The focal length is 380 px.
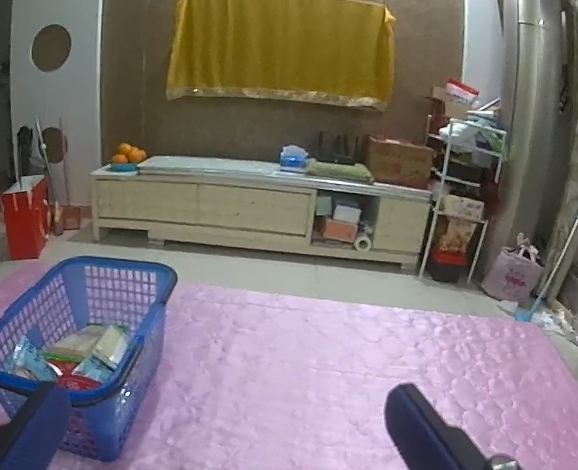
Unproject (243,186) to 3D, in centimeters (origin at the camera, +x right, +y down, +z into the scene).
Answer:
(-20.4, -22.5, 172.2)

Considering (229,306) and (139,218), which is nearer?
(229,306)

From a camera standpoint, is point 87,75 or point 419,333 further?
point 87,75

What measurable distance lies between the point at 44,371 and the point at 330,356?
0.389 meters

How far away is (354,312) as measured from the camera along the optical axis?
656 mm

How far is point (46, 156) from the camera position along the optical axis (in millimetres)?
1873

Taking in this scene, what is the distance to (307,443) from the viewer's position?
0.377m

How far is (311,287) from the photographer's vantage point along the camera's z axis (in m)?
1.603

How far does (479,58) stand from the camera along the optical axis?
1.776m

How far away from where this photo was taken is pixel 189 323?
1.860 ft

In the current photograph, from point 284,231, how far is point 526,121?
136.9cm

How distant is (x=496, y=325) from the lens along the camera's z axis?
0.662 meters

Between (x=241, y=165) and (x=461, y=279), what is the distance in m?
1.271

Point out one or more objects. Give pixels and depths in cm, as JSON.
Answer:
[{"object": "basket", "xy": [96, 437], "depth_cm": 28.3}, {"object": "bare pink table", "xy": [318, 381], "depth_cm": 48.0}]

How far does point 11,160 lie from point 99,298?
10.680 feet

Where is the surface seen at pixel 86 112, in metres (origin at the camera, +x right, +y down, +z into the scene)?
(-1.131, -0.744, 1.875)

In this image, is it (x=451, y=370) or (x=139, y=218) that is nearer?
(x=451, y=370)

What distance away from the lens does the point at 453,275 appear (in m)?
1.801
